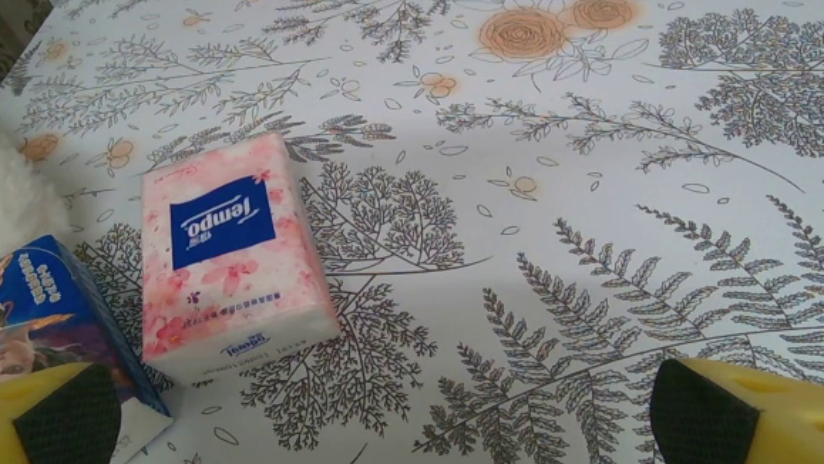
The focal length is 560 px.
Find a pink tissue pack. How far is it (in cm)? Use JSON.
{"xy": [234, 264], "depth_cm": 16.6}
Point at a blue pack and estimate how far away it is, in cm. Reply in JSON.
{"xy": [12, 310], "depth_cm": 16.6}
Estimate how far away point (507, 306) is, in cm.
17.6
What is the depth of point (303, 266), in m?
0.164
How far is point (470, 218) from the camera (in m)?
0.200
